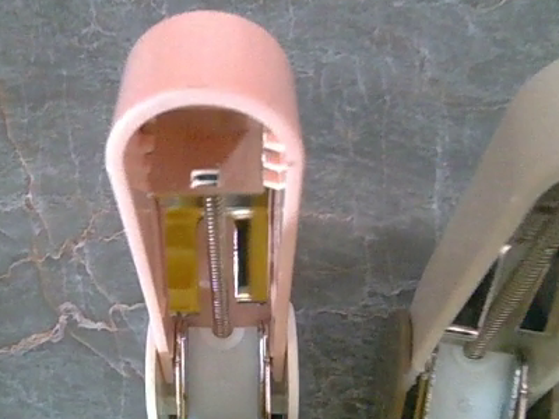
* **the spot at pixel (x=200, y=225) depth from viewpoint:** 75 mm.
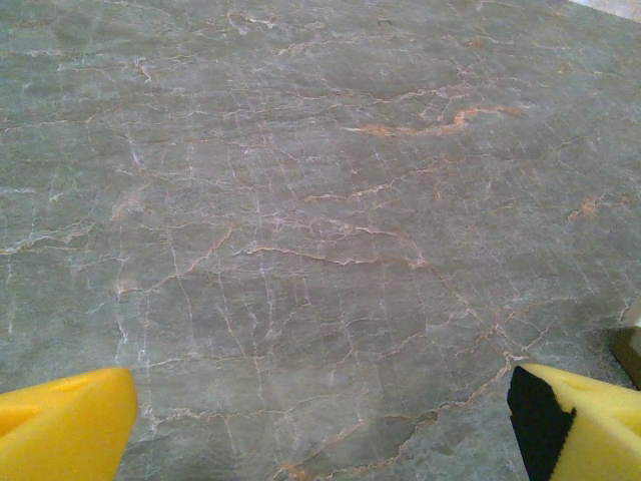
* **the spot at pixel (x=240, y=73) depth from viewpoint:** 265 mm.
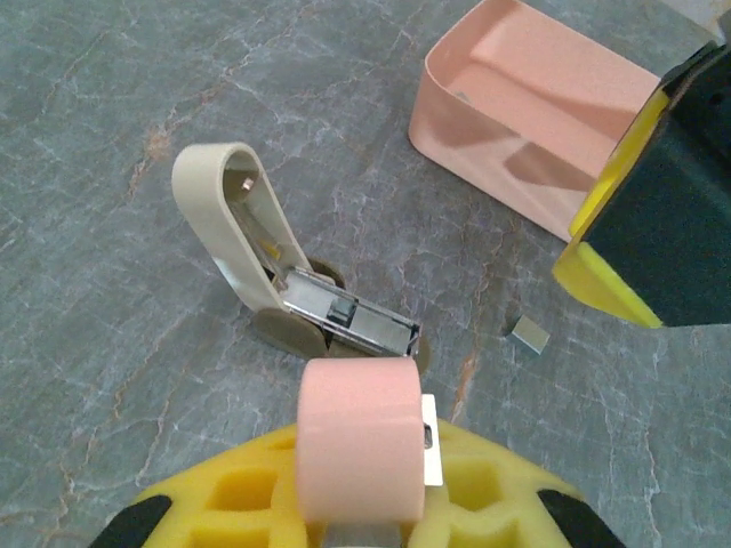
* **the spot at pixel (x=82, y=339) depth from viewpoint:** 150 mm.
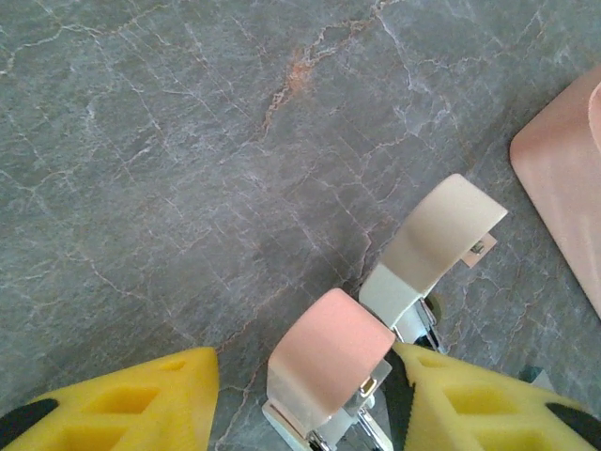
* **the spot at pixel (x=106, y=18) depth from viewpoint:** 125 mm.
